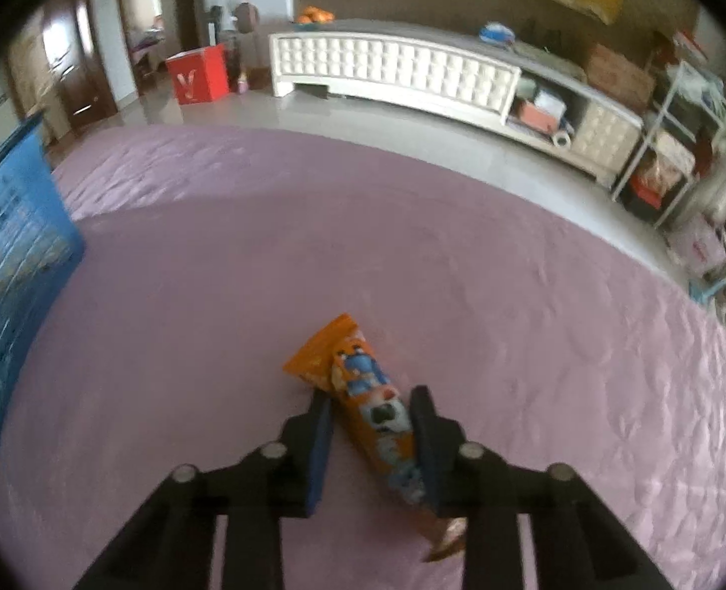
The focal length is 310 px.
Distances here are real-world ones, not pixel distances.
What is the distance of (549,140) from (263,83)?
1.566 m

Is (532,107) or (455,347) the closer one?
(455,347)

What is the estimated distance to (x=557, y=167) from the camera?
105.2cm

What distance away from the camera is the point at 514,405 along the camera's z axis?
0.123 meters

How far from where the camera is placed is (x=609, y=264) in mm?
174

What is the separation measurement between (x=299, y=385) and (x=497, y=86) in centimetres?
132.3

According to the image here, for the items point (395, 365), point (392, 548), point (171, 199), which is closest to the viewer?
point (392, 548)

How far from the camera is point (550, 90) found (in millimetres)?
867

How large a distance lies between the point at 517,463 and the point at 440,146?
116.7 centimetres

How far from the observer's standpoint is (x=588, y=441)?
109 mm

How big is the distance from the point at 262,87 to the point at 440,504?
197.7 cm

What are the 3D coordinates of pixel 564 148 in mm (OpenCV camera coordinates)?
(847, -644, 987)

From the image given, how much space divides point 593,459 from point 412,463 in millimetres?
102

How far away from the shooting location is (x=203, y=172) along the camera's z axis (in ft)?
0.706

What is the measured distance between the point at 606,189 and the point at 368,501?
154.9cm

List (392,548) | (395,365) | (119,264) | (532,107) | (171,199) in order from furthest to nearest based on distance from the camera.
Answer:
1. (532,107)
2. (171,199)
3. (119,264)
4. (395,365)
5. (392,548)

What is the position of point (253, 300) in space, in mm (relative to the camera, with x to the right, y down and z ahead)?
(-56, 2, 150)

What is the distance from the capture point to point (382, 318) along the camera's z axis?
0.481ft

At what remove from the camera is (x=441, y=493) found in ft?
0.209

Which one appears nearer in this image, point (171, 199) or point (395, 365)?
point (395, 365)

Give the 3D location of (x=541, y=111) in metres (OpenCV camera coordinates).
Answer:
(0.717, -0.768, 0.926)

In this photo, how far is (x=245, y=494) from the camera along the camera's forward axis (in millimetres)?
59

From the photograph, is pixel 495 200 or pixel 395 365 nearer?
pixel 395 365
